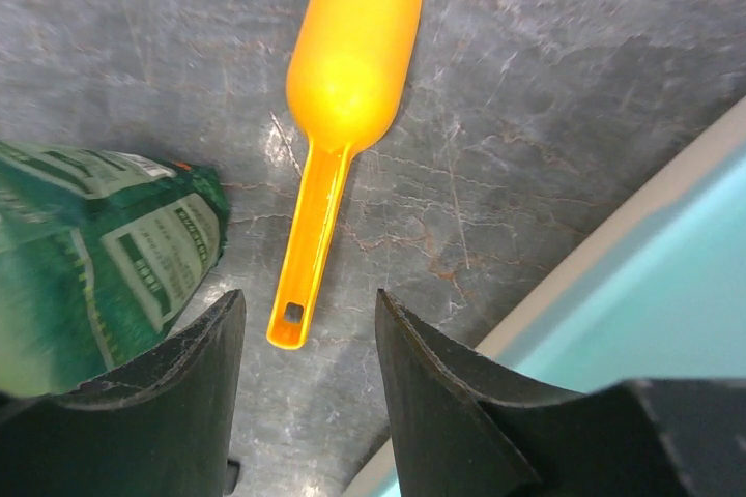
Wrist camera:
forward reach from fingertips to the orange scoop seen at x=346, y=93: 10.9cm
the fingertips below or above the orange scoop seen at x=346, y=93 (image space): below
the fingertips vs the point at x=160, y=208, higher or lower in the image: lower
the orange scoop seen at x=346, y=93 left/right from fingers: right: 1.8cm
